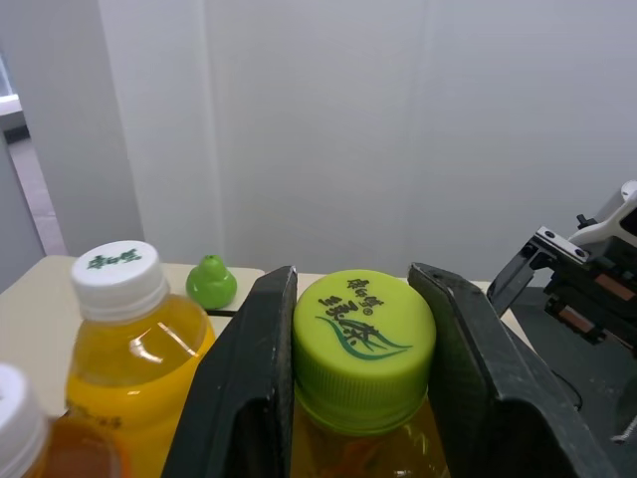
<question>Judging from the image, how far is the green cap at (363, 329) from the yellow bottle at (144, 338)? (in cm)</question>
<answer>The straight-line distance between the green cap at (363, 329) and the yellow bottle at (144, 338) is 10.0 cm.</answer>
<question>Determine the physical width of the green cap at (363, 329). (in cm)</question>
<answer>A gripper closing on the green cap at (363, 329) needs an opening of about 2.8 cm.</answer>
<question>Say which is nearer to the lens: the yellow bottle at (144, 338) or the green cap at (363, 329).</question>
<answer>Between the yellow bottle at (144, 338) and the green cap at (363, 329), the lens is nearest to the green cap.</answer>
